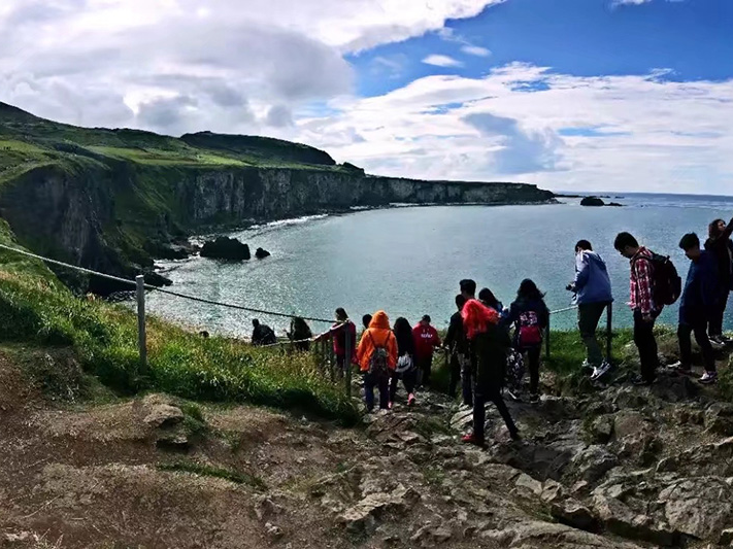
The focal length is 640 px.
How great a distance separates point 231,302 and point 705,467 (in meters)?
51.0

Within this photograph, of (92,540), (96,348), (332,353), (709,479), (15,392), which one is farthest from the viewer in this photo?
(332,353)

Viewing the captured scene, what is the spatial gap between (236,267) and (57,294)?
66.4 metres

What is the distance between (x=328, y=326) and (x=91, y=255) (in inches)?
1438

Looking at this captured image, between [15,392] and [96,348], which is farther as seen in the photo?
[96,348]

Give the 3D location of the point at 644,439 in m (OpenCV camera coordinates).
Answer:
(3.74, 2.22, 8.60)

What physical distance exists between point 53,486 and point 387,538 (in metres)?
3.48

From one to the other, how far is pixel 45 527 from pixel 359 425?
17.7 ft

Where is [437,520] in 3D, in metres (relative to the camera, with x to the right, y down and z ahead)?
(0.75, 2.61, 6.73)

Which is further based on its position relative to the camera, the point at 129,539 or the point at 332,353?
the point at 332,353

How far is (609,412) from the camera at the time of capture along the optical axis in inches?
400

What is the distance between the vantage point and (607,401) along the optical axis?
34.7 feet

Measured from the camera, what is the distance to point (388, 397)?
11.9 metres

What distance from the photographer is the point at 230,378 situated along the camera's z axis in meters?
10.3

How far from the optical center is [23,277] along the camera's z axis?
13691mm

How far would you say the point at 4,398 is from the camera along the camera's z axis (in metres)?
8.11

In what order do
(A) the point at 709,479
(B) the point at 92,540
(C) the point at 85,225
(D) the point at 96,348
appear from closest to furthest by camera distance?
(B) the point at 92,540
(A) the point at 709,479
(D) the point at 96,348
(C) the point at 85,225

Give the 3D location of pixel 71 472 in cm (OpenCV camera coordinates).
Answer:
(-319, 214, 682)

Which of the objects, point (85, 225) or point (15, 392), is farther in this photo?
point (85, 225)

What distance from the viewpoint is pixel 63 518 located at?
6.01 m

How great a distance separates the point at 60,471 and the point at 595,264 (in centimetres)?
904

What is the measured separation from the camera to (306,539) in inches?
249

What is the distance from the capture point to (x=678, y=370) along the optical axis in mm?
10746
